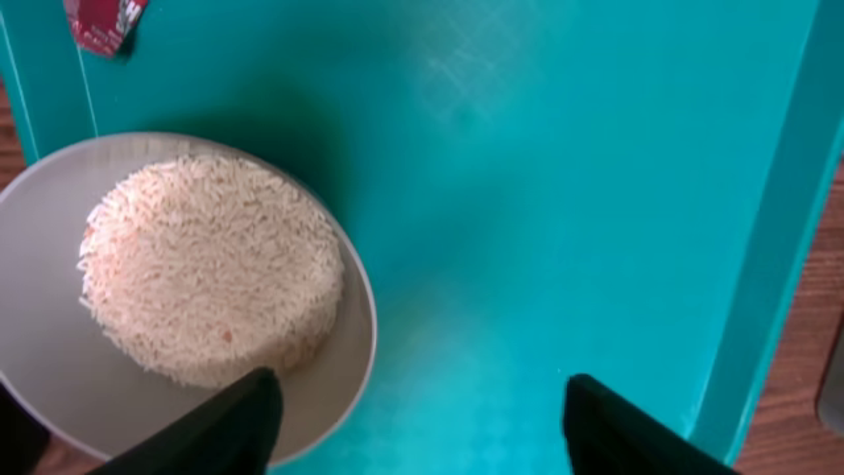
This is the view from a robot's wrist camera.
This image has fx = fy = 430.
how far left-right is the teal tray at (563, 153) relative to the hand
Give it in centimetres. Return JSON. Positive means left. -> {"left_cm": -5.9}
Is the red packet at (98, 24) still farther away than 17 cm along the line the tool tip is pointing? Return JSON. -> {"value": false}
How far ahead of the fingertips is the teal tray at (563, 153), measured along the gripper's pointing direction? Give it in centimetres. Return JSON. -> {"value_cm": 10.4}
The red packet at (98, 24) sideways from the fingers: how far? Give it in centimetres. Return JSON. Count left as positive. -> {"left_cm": 10.7}
